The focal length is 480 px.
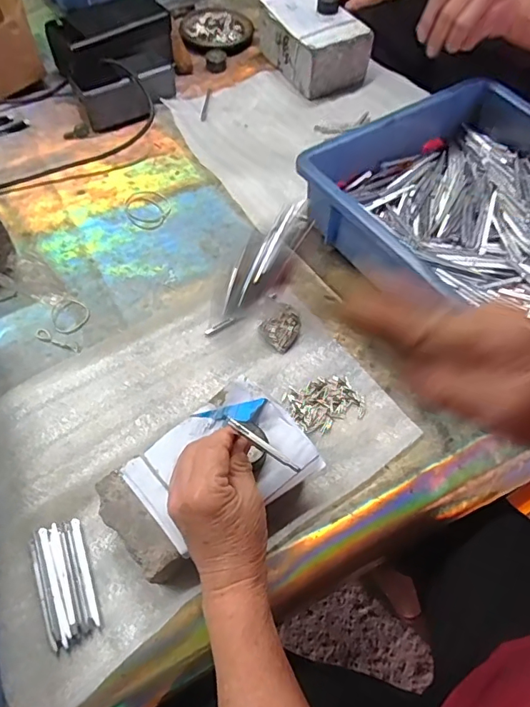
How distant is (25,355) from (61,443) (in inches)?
4.74

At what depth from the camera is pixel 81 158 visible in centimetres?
65.1

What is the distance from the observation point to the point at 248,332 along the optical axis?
505 mm

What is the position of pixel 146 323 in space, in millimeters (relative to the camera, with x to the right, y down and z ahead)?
(-122, -25, 505)

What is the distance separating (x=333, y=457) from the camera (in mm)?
430

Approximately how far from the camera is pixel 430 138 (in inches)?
25.72

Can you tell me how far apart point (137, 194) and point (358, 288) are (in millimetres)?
295

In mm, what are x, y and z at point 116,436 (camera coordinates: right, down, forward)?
(-133, 78, 419)

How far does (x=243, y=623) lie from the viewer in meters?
0.27

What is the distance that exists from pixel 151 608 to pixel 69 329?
0.29m

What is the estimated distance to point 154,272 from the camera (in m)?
0.55

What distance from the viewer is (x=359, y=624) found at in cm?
79.7

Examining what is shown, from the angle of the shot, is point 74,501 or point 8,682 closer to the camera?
point 8,682

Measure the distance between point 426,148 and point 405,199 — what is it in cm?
9.1

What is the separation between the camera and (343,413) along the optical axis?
0.46 meters

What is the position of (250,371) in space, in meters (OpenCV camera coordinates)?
(-0.015, 0.024, 0.479)

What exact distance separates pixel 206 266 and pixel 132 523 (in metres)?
0.31

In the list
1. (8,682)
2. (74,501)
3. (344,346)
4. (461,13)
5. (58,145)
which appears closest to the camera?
(8,682)

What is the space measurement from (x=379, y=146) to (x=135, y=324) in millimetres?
349

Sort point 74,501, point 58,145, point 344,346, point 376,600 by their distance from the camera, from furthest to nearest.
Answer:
point 376,600
point 58,145
point 344,346
point 74,501

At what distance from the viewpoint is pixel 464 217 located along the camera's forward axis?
0.56 metres

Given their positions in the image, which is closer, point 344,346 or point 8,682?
point 8,682

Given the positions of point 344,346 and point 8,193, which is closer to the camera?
point 344,346
